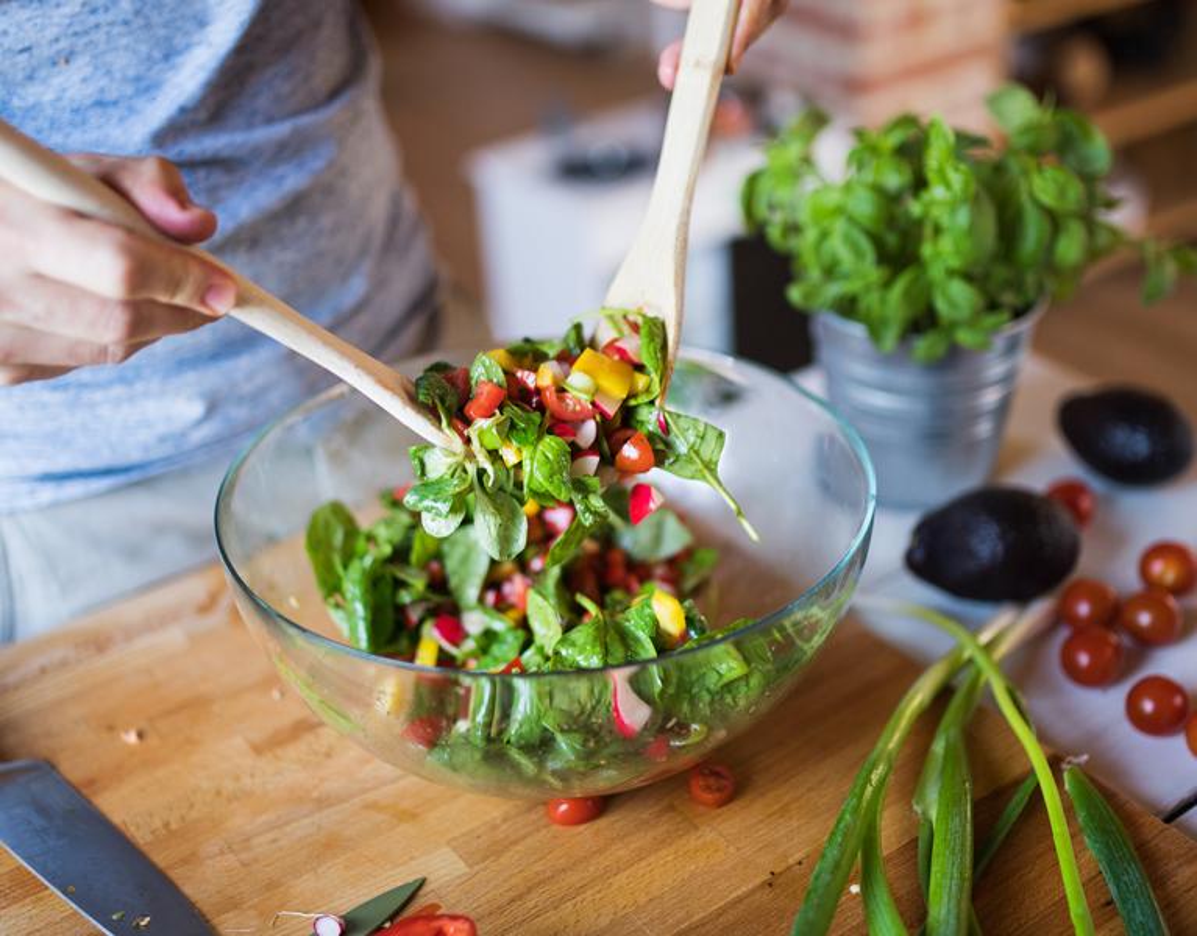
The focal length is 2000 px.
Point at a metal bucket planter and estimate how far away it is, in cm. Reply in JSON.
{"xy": [923, 407], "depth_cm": 97.9}
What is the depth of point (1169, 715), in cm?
84.9
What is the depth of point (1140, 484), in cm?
100.4
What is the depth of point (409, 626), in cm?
87.5
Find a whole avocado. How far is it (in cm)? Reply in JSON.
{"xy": [996, 545], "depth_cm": 90.0}
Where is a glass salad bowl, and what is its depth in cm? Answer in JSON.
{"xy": [562, 707], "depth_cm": 74.5}
